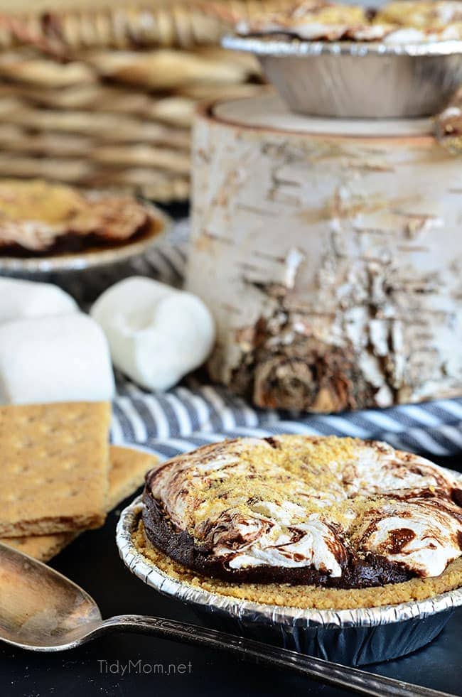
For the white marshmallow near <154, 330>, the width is 1.1 inches.
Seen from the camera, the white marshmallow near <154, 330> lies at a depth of 15.7 inches.
